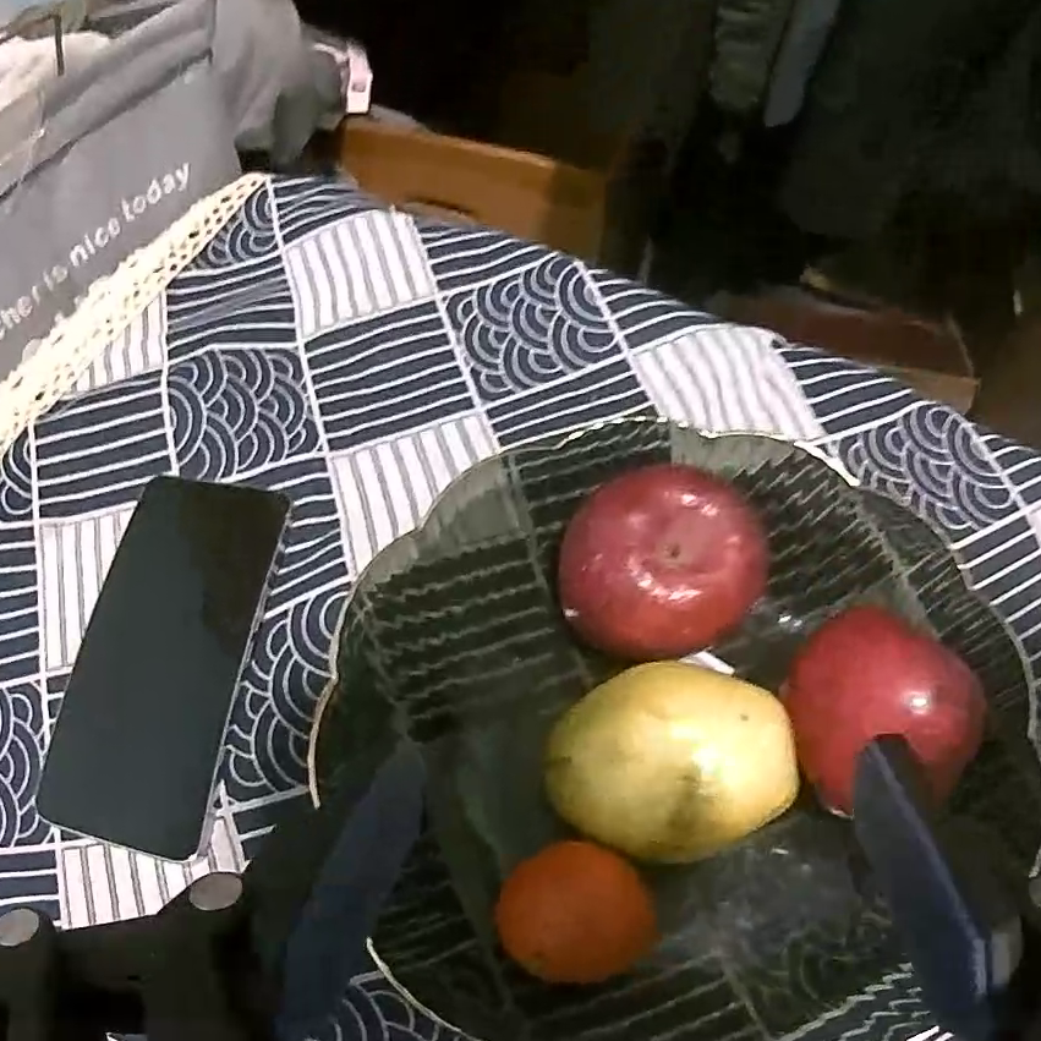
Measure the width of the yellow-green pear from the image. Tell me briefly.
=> roughly 7.7 centimetres
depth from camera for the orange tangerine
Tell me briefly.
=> 19.5 centimetres.
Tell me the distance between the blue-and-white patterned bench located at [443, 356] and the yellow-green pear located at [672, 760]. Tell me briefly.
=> Best guess: 22.8 centimetres.
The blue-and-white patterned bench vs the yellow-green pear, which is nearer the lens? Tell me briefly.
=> The yellow-green pear, I think.
